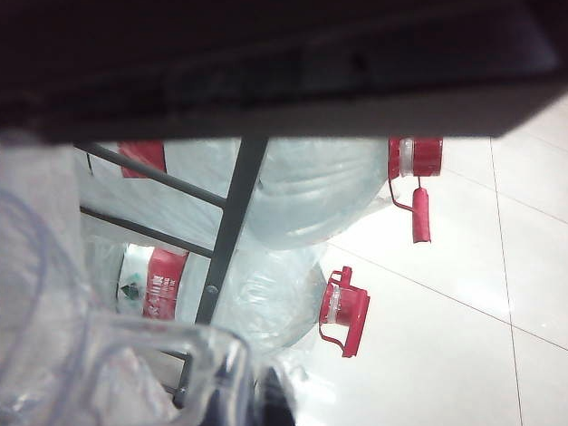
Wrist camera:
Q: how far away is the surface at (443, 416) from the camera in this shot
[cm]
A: 87.8 centimetres
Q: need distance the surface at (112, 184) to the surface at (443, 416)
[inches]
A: 32.3 inches
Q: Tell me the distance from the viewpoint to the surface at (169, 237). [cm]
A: 49.3 centimetres
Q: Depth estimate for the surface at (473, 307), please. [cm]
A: 110.9 centimetres
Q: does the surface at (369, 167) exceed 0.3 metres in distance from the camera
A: Yes
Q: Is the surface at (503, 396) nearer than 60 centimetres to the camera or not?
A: No
